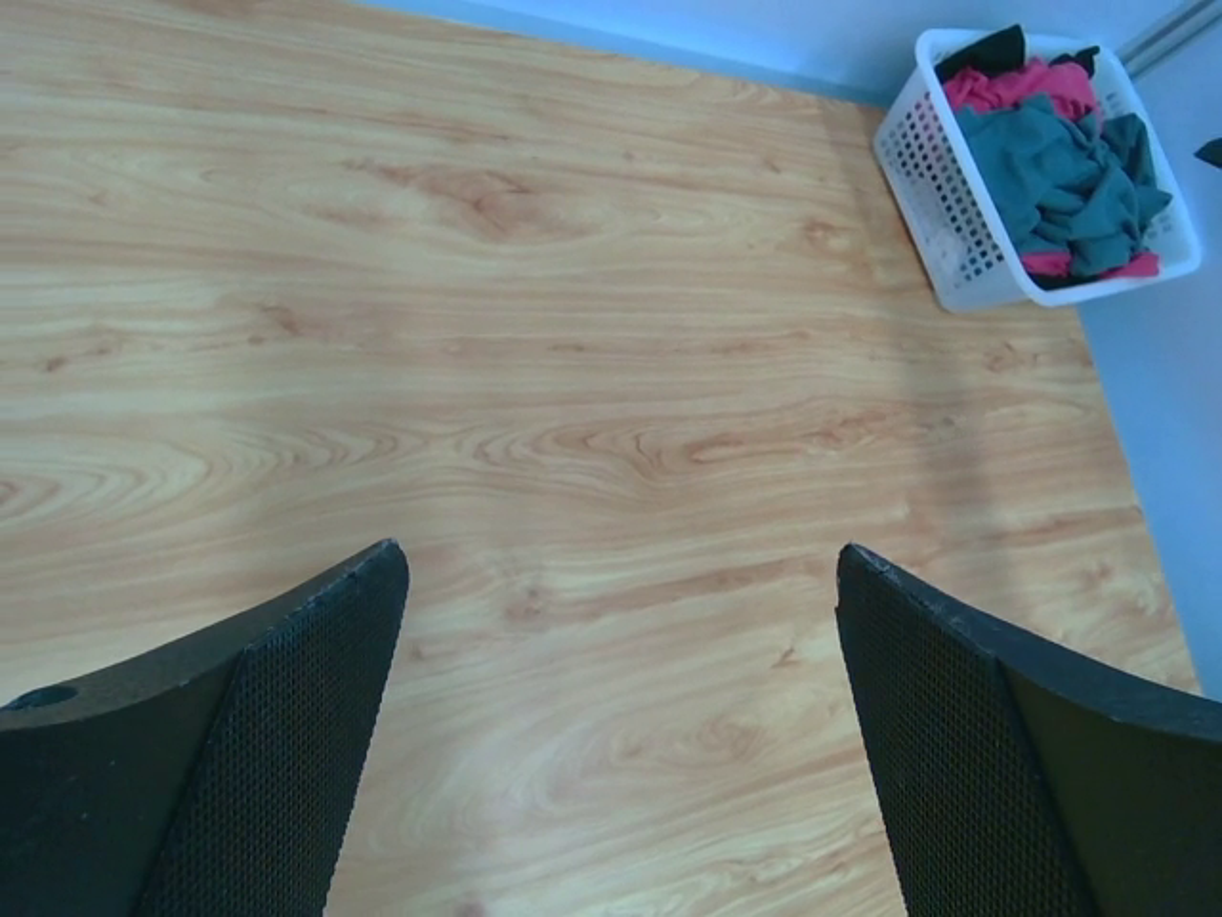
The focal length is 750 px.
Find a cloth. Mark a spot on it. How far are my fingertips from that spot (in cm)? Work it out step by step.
Where the fingertips would meet: at (618, 566), depth ≈ 14.9 cm
Cloth: at (1072, 186), depth ≈ 66.7 cm
Forward = object depth − fingertip depth = 66.7 − 14.9 = 51.8 cm
Right of the fingertips ≈ 40.7 cm
Down from the fingertips ≈ -27.2 cm
Total distance = √(forward² + right² + down²) = √(51.8² + 40.7² + (-27.2)²) = 71.3 cm
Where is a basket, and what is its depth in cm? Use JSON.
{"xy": [965, 247], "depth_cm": 65.6}
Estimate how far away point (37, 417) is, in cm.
37.0
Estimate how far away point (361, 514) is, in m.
0.429
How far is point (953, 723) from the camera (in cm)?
9.6
